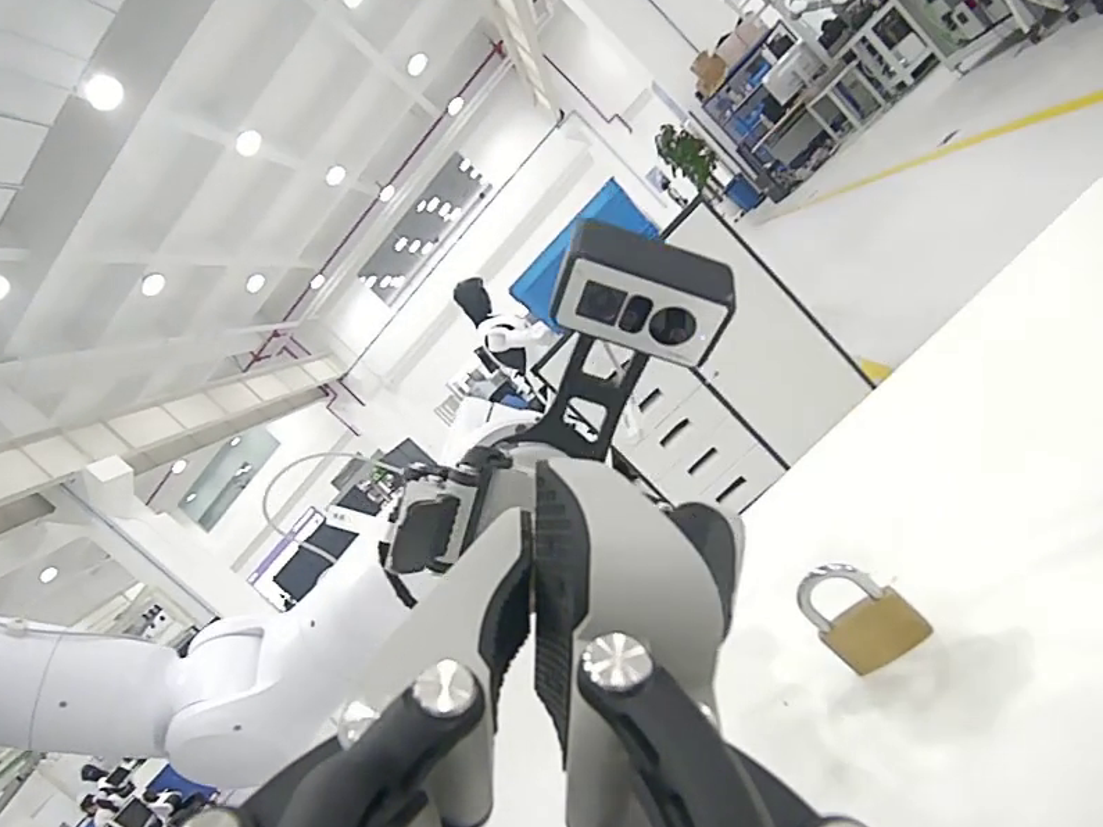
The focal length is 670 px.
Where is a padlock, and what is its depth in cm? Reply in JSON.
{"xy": [877, 629], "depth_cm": 32.2}
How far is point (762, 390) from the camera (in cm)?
162.4
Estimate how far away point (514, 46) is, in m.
5.444
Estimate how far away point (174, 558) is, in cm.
477.3
